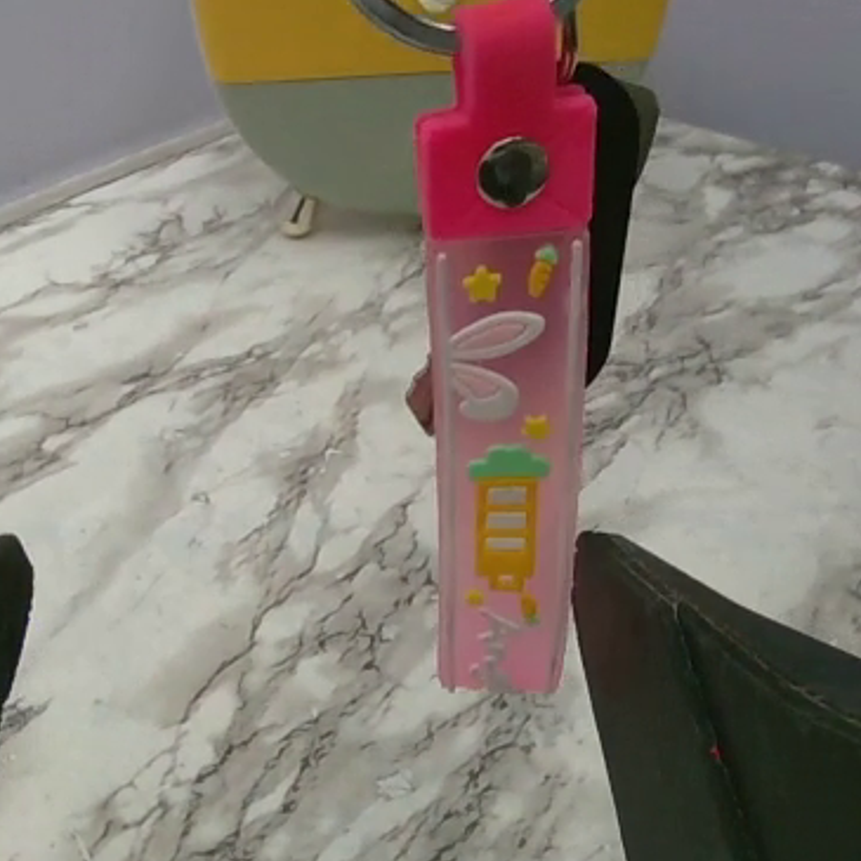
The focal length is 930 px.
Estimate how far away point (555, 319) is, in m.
0.106
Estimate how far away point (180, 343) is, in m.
0.456
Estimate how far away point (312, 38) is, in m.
0.447
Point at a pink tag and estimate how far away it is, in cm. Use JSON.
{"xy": [503, 159], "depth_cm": 9.5}
